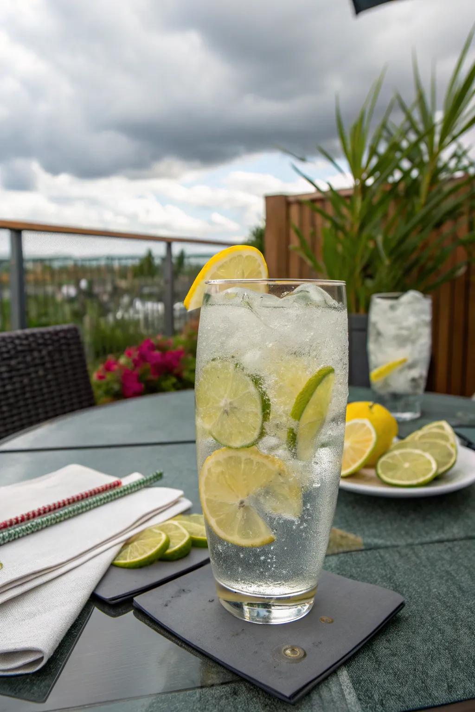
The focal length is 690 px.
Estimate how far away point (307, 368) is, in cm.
28.9
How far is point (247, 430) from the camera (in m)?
0.285
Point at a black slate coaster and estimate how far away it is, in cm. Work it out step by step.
Location: (271, 641)
Opposite edges: (134, 604), (375, 632)
Apparent size = √((375 − 134)² + (632 − 604)²) = 243 px
Actual size ≈ 10.0 cm
Depth = focal length × actual size / apparent size = 690 × 10.0 / 243 = 28.4 cm
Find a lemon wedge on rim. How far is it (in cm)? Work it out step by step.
Location: (227, 270)
Opposite edges: (183, 301), (260, 252)
Apparent size = √((260 − 183)² + (301 − 252)²) = 91 px
Actual size ≈ 4.4 cm
Depth = focal length × actual size / apparent size = 690 × 4.4 / 91 = 33.4 cm
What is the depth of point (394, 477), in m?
0.441
